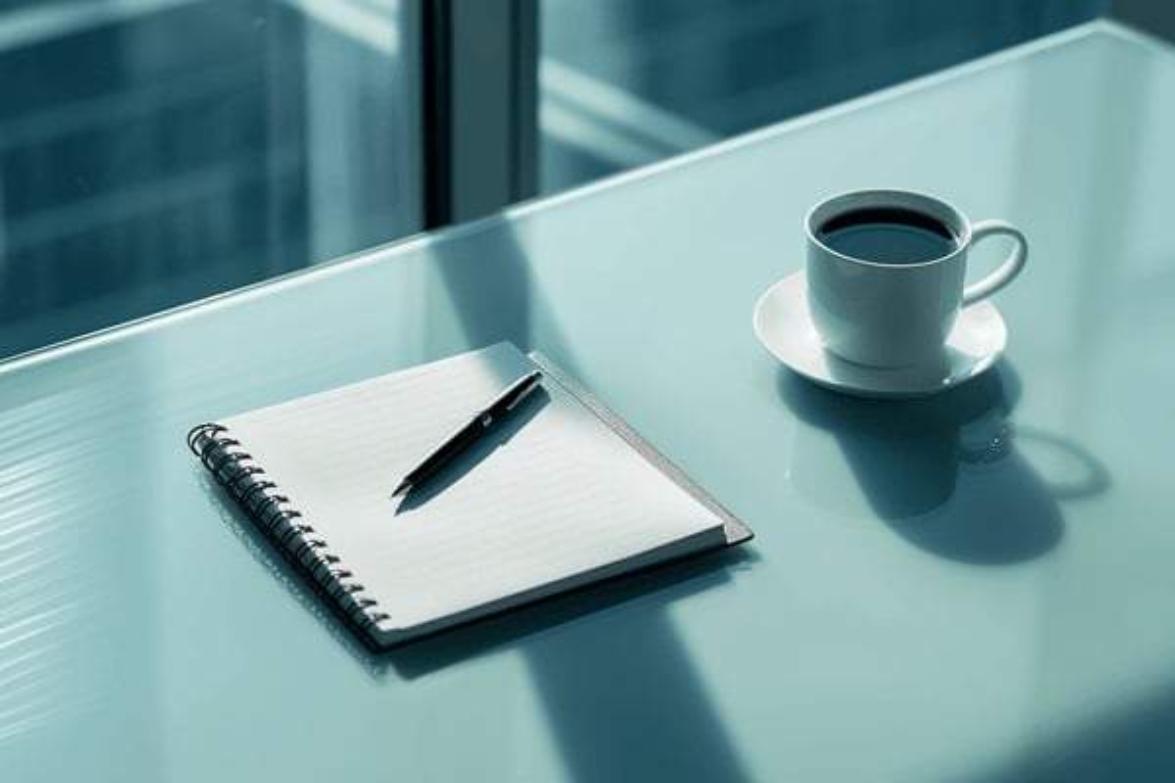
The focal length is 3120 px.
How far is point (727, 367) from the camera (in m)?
1.693
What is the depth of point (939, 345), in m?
1.665
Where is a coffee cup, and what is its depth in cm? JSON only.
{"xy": [895, 273], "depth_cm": 162.2}
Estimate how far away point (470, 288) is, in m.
1.749
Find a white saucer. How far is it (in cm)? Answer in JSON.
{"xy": [866, 380], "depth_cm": 166.1}
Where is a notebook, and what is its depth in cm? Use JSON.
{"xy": [463, 515], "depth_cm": 154.9}
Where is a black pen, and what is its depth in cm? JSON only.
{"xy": [469, 433], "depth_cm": 159.7}
